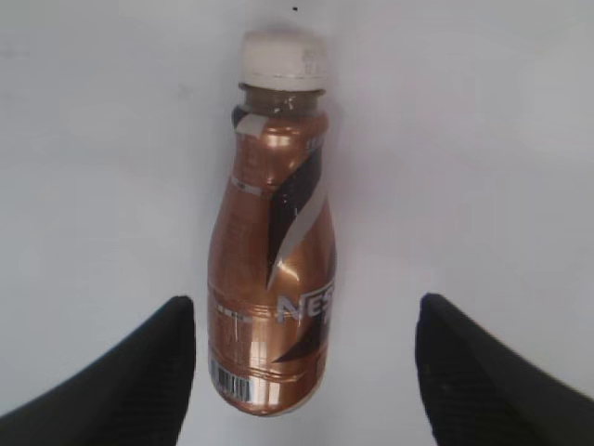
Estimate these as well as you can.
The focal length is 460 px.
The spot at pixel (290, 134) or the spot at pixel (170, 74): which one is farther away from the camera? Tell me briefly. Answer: The spot at pixel (170, 74) is more distant.
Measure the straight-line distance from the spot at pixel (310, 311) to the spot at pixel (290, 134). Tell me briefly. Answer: The distance is about 7.4 cm.
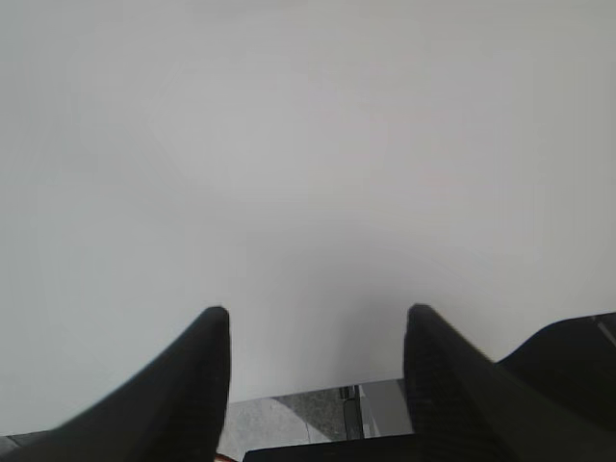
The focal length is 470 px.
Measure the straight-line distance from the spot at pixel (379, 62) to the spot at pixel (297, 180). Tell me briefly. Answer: The distance is about 10.1 cm.
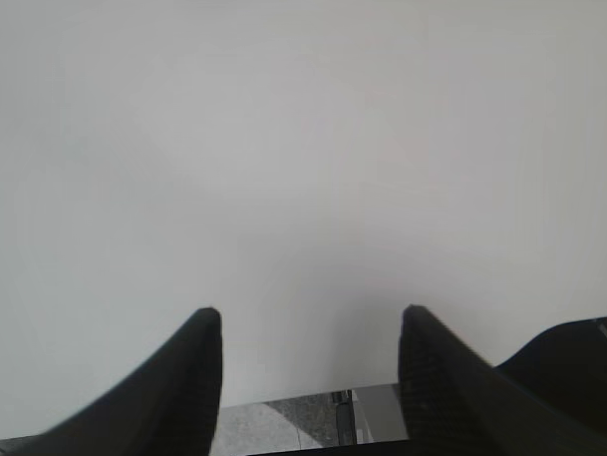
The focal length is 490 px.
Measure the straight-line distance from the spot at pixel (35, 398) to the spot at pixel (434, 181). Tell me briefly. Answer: The distance is about 31.3 cm.
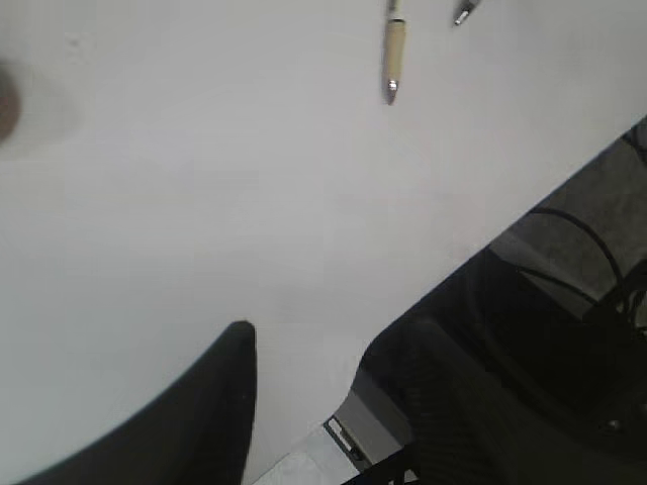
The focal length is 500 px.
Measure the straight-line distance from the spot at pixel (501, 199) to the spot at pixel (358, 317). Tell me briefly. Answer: The distance is about 14.0 cm.
